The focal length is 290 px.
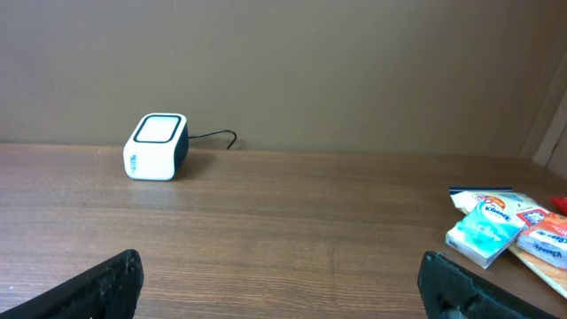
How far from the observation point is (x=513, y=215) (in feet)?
1.25

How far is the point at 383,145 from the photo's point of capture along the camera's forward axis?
63.7cm

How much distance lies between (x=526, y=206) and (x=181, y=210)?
496mm

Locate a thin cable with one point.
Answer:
(222, 131)

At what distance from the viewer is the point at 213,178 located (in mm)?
518

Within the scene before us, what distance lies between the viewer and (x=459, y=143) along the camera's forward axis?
63.1 cm

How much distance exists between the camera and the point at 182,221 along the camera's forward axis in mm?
406

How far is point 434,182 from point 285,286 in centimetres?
36.6

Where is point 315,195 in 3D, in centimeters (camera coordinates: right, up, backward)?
(5.8, -6.0, -47.7)

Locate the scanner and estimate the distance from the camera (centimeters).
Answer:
[157, 145], 49.3 centimeters

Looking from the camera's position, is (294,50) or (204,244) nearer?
(204,244)

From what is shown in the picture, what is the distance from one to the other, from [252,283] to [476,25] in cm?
59.5

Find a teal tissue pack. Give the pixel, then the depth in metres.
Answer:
(485, 234), 0.346 metres

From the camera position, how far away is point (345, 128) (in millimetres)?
623

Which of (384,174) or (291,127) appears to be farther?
(291,127)

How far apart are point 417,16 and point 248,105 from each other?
364 millimetres

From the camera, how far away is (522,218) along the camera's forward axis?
377 millimetres

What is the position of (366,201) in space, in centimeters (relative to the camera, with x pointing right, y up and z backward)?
(13.8, -6.9, -46.4)

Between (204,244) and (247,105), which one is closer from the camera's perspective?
(204,244)

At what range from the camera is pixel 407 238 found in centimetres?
38.4
